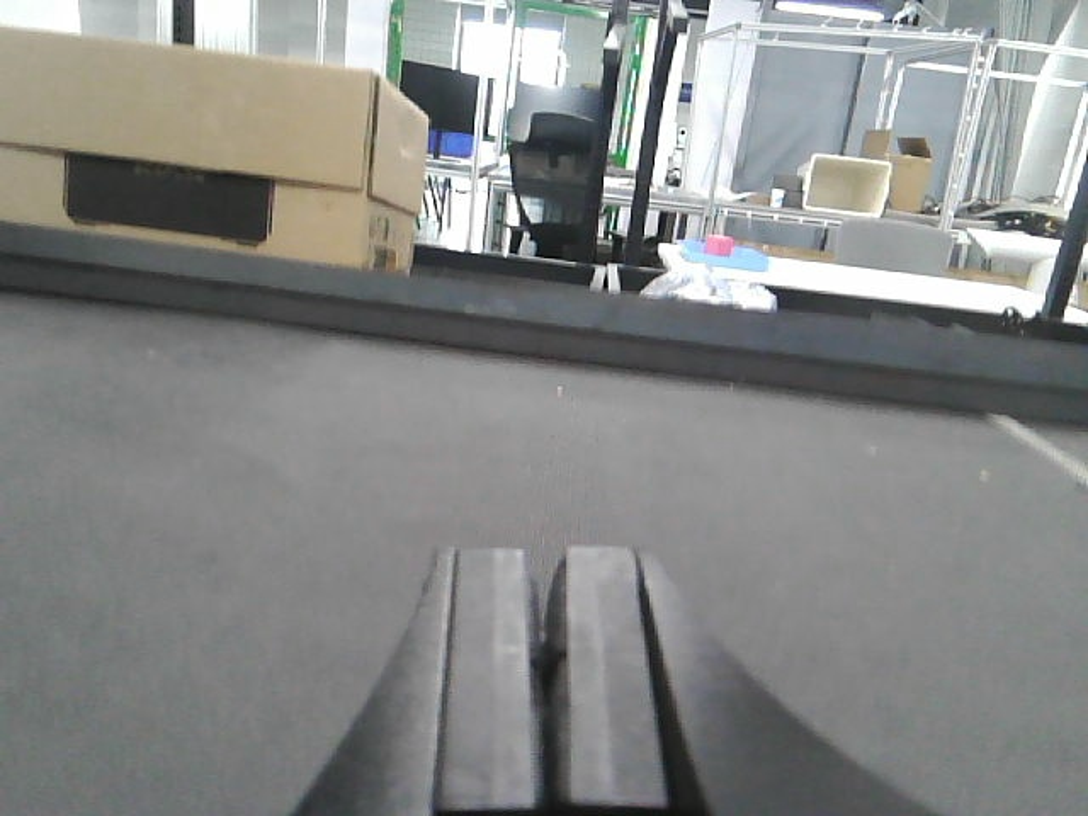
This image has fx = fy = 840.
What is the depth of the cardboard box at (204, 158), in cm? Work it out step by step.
Real size ≈ 21.0 cm
Edge pixels: (193, 244), (218, 54)
Size in pixels = √((218 - 193)² + (244 - 54)²) = 192 px
Depth = focal length · real size / size in pixels = 840 · 21.0 / 192 = 91.9 cm
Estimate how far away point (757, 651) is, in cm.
44.6
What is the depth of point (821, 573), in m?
0.514
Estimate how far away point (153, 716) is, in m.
0.342
